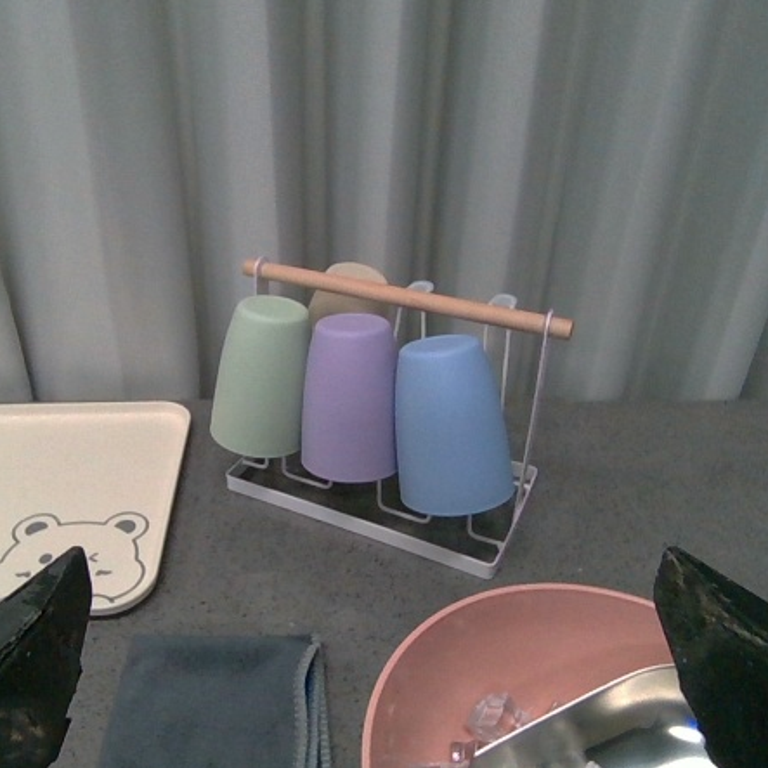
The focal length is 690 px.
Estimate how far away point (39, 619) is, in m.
0.082
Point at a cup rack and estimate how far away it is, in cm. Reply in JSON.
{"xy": [472, 541], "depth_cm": 50.8}
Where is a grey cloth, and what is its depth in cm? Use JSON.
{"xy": [219, 727], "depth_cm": 37.8}
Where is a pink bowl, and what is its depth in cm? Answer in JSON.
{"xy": [546, 644], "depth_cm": 34.8}
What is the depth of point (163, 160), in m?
0.607
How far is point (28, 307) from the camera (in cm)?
67.6
